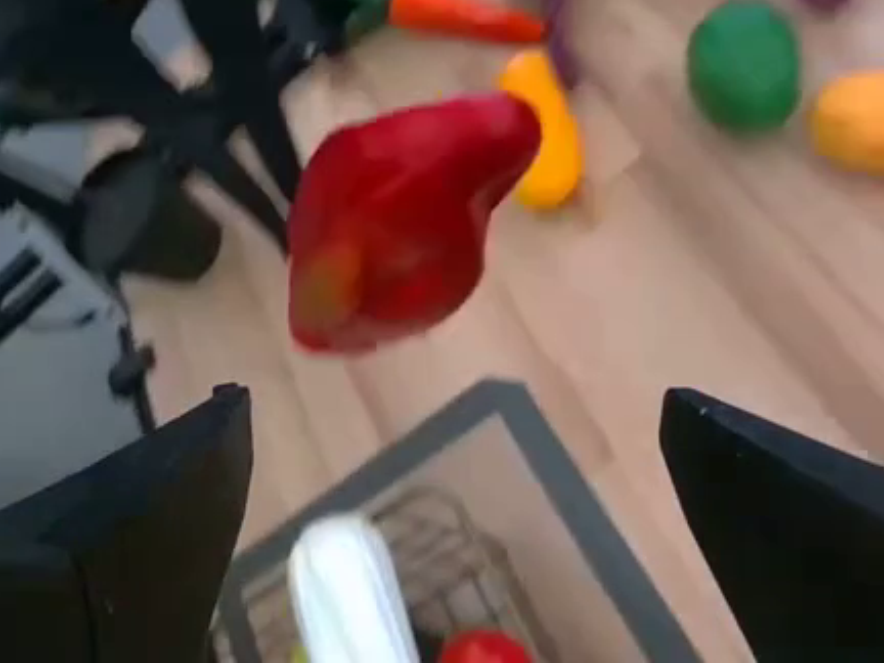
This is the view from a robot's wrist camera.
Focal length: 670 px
Suppose the camera faces due south. Is the yellow pepper located at (528, 60) on the west or east side of the fruit located at (743, 50)? Return JSON.
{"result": "east"}

If the gripper moves right in the camera's view, relative to the yellow pepper located at (528, 60) is it heading away from it or toward it? Return JSON.
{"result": "toward it"}

